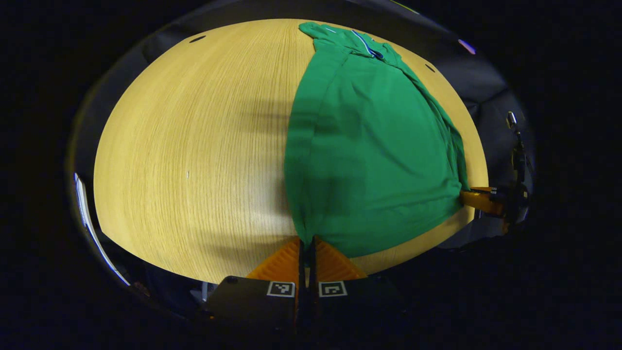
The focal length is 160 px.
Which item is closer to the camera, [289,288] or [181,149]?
[289,288]

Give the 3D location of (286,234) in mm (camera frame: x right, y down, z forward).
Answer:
(-20, 59, 136)

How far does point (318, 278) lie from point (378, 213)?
0.107m

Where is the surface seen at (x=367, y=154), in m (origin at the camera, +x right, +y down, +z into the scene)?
(0.065, -0.030, 0.160)

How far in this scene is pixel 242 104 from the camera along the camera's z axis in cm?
14.3

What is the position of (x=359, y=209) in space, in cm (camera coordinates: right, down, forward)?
(5.3, 3.6, 15.1)

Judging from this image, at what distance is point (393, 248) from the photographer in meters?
0.162

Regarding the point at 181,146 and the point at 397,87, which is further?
the point at 397,87

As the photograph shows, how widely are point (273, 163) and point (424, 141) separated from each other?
8.90 inches

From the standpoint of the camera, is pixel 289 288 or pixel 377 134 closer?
pixel 289 288

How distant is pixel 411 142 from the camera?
0.588 feet

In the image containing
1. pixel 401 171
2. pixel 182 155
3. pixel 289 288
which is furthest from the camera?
pixel 401 171

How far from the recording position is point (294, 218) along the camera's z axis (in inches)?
5.41

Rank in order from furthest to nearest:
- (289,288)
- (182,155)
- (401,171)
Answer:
(401,171), (182,155), (289,288)

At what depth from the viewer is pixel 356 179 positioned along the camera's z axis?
0.505 feet

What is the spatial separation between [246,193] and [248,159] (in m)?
0.036

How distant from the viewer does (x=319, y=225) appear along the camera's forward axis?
143 millimetres

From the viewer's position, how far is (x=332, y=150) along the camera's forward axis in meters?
0.154

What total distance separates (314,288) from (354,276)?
0.090 ft

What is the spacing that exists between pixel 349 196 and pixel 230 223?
0.119 metres

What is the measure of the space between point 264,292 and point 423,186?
22.2 centimetres

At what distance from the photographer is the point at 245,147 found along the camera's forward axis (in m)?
0.138

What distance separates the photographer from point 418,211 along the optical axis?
16.6 cm
